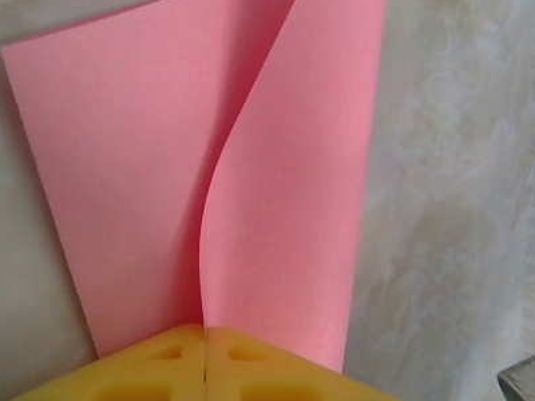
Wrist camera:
Give me the side offset to the pink sheet at (171, 171), measured from the fingertips. Use mm. -> left 6
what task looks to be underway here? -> The gripper seems to be folding or handling a sheet of paper or similar thin material.
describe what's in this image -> A close-up of a folded pink sheet on a mottled grey-beige surface, with yellow gripper fingers at the bottom and part of a small greyish object at the lower right.
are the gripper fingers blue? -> No, they're yellow.
